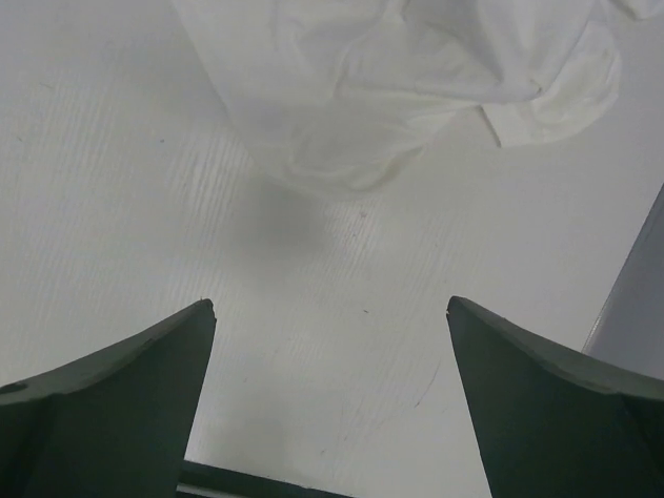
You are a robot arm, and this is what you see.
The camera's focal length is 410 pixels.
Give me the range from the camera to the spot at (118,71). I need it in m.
0.296

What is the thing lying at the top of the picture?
a crumpled white cloth

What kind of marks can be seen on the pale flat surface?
faint streaks, small specks and scratches

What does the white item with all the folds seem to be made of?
It seems to be made of soft, thin fabric.

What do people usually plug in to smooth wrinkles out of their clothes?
an iron

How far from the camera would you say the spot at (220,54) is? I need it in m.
0.303

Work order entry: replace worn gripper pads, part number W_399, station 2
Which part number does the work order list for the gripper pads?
W_399

